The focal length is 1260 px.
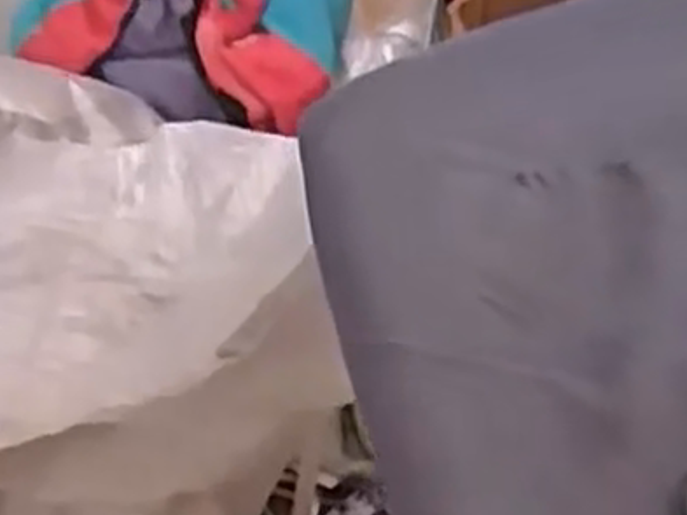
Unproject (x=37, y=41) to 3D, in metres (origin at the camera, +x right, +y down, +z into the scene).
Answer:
(-0.214, -0.150, 0.919)

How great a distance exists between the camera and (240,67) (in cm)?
89.3

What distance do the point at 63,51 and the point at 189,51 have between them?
0.285 ft

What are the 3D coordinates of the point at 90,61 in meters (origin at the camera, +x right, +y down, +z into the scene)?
(-0.178, -0.136, 0.918)

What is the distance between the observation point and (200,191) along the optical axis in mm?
599

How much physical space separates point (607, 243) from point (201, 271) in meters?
0.226

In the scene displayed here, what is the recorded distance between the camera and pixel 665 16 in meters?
0.454

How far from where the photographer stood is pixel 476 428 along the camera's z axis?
0.384 m

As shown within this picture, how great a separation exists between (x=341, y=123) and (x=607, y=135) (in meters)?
0.094

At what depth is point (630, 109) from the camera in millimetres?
430

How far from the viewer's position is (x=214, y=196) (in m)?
0.598

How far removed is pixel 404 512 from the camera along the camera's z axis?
376 mm

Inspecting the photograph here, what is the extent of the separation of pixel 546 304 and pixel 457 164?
0.060 m

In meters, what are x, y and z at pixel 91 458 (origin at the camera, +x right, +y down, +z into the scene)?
(-0.126, 0.101, 0.632)

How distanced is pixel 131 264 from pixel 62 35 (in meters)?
0.402

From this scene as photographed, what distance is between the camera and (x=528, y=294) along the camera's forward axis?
40.1 centimetres

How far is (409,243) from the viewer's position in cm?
41.9
